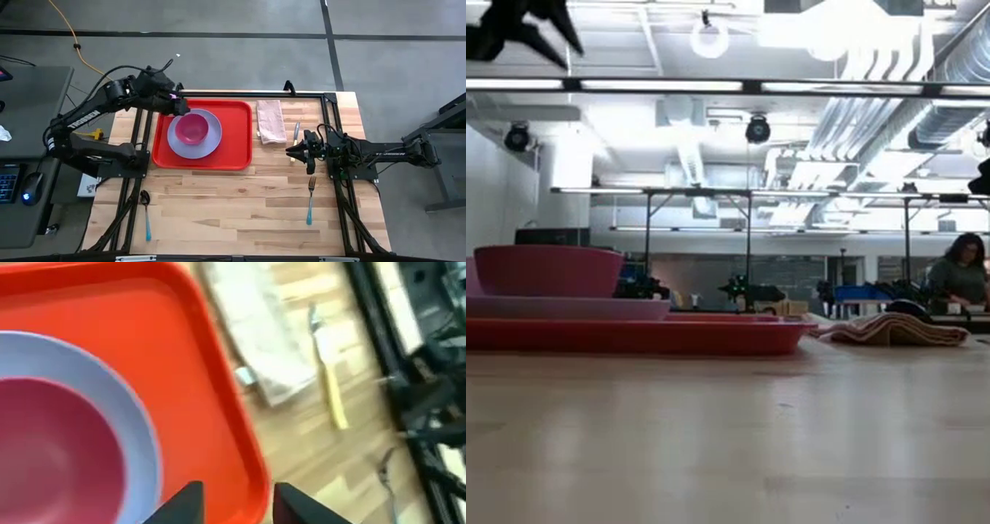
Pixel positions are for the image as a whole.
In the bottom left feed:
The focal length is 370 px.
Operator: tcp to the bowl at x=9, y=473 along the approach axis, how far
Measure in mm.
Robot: Approx. 188 mm.
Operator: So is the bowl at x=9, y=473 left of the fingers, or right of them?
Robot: Left.
